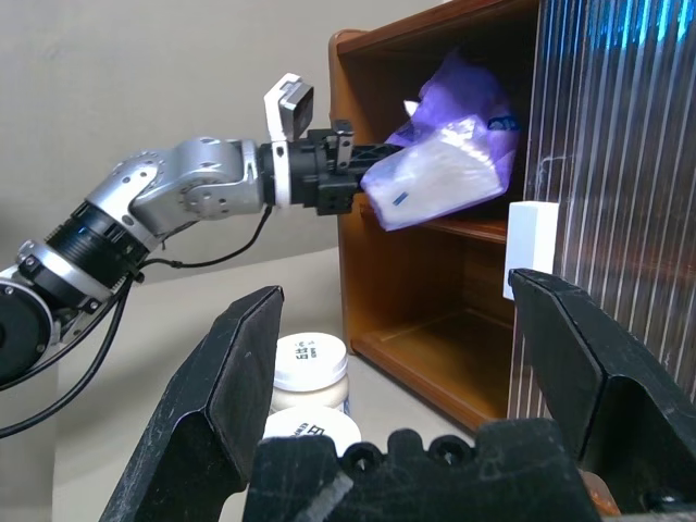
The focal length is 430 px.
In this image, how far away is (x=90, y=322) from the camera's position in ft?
0.963

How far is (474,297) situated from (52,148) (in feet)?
2.467

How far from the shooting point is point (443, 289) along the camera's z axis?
0.495 metres

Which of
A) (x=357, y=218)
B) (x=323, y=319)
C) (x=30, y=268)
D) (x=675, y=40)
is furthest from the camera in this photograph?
(x=323, y=319)

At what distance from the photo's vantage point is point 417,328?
470 millimetres

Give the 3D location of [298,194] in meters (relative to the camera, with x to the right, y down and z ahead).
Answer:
(-0.034, -0.050, 0.321)

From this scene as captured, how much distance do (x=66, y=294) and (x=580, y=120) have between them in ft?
1.033

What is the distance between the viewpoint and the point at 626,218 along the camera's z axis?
20.1 centimetres

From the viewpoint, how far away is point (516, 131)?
0.289m

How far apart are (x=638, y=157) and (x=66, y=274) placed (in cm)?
32.5

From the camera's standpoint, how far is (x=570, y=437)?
76mm

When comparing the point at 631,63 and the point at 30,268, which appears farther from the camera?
the point at 30,268

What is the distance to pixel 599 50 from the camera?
201 millimetres

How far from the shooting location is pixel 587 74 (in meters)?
0.208

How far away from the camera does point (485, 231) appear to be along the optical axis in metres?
0.265

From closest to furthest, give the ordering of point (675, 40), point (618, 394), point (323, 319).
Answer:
point (618, 394) < point (675, 40) < point (323, 319)

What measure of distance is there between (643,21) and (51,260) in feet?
1.122

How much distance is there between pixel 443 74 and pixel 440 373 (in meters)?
0.241

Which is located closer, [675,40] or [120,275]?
[675,40]

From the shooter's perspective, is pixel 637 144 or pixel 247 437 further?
pixel 637 144

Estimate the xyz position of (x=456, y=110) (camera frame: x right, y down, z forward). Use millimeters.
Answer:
(76, -103, 289)

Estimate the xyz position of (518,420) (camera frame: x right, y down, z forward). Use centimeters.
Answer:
(2.5, 2.3, 6.1)

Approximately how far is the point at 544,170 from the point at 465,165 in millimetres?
61
